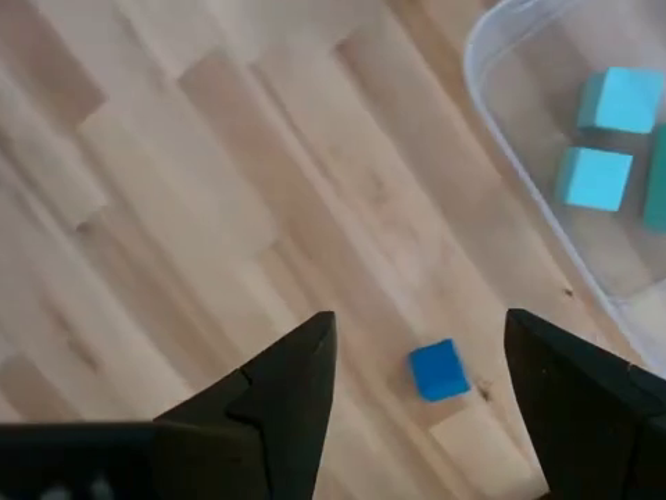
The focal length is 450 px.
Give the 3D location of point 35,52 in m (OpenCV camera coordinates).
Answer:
(-0.190, -0.127, 0.309)

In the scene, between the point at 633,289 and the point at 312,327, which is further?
the point at 633,289

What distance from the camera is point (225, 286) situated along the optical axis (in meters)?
0.32

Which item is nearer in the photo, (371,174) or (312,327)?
(312,327)

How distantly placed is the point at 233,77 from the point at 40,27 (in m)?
0.13

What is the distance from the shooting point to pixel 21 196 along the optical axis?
33.4 cm

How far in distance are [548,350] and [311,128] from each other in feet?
0.78

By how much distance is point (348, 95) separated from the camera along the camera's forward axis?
0.28m

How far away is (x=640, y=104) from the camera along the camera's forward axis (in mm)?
216

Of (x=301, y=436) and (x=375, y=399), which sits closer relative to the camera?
(x=301, y=436)

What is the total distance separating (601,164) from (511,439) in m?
0.20

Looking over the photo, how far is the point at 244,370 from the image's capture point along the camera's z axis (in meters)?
0.08

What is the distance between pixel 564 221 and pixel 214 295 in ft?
0.79

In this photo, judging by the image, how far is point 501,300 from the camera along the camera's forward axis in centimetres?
29.1

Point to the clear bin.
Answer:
(651, 327)

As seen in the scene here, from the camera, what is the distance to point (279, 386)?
7.0 cm

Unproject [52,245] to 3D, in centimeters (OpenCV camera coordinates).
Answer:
(-19.6, -0.3, 33.8)

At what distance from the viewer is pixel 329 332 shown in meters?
0.10
